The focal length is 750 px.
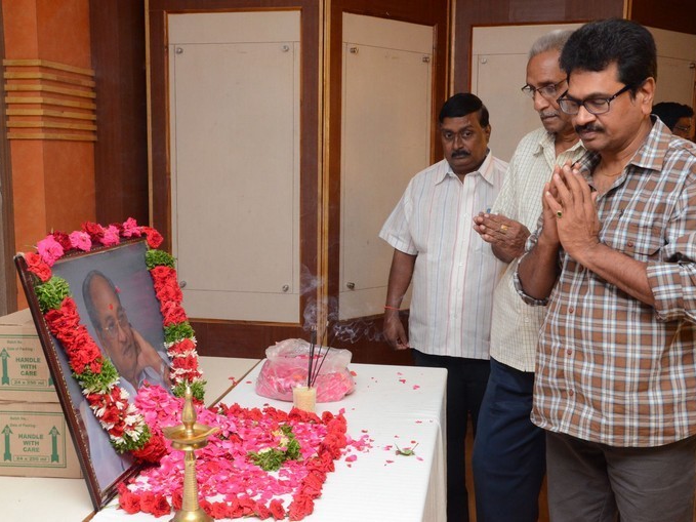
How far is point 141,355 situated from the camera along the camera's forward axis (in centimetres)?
198

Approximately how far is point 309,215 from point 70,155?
121cm

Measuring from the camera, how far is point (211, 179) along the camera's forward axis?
12.9 ft

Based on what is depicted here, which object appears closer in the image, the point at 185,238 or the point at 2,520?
the point at 2,520

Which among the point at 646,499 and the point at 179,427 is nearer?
the point at 179,427

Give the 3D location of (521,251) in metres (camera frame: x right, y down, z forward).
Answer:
(0.54, -0.03, 2.33)

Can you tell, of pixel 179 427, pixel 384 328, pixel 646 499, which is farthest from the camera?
pixel 384 328

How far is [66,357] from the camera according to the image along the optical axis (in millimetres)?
1624

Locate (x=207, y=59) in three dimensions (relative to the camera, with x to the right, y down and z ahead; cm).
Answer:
(-72, -103, 386)

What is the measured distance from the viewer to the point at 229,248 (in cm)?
395

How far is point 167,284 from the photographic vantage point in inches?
86.8

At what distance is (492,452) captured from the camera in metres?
2.58

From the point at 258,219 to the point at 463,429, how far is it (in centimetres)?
152

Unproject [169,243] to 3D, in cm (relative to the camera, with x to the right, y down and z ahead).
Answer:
(-95, -9, 398)

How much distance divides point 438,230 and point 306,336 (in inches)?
42.3

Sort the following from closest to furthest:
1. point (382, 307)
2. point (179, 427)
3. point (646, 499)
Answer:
point (179, 427) < point (646, 499) < point (382, 307)

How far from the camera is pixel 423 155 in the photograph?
409cm

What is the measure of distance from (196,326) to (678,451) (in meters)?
2.75

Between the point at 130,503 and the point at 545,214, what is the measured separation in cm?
115

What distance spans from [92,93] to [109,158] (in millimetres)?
331

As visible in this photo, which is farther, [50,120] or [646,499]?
[50,120]

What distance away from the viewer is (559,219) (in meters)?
1.75

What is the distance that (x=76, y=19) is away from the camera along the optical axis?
12.1 ft
